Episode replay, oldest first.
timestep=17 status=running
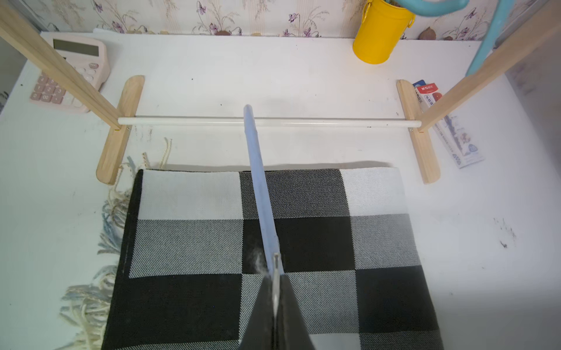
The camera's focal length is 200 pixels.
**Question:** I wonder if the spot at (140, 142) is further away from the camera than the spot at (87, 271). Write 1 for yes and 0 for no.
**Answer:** 1

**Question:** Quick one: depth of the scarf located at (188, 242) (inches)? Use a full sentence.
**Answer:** The camera is separated from the scarf located at (188, 242) by 11.7 inches.

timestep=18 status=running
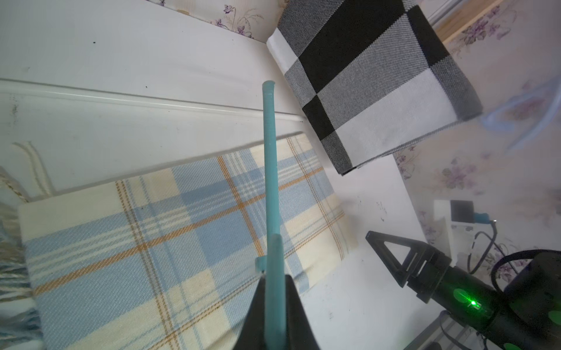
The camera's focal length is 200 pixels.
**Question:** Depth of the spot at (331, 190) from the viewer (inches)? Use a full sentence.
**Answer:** The camera is separated from the spot at (331, 190) by 17.4 inches.

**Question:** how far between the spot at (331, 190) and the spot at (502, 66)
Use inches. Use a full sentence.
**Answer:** The vector from the spot at (331, 190) to the spot at (502, 66) has a length of 21.5 inches.

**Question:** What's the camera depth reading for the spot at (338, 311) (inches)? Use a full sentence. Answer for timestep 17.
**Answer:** Seen from the camera, the spot at (338, 311) lies at a depth of 10.9 inches.

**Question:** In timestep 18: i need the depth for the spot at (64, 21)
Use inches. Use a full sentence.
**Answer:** From the lens, the spot at (64, 21) is about 11.4 inches away.

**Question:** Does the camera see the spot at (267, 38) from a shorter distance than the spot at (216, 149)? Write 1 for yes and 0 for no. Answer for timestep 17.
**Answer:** 0

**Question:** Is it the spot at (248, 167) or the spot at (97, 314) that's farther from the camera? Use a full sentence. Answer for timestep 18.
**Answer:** Measured from the camera, the farther of the spot at (248, 167) and the spot at (97, 314) is the spot at (248, 167).

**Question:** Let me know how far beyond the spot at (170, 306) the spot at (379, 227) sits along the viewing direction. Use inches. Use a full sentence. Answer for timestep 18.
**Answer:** The difference in camera distance, the spot at (379, 227) minus the spot at (170, 306), is 9.9 inches.

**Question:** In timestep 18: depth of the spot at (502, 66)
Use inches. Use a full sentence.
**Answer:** The spot at (502, 66) is at a depth of 19.8 inches.

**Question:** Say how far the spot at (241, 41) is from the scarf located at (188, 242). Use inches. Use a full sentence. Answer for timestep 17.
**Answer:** Measured in 3D, the distance from the spot at (241, 41) to the scarf located at (188, 242) is 17.0 inches.

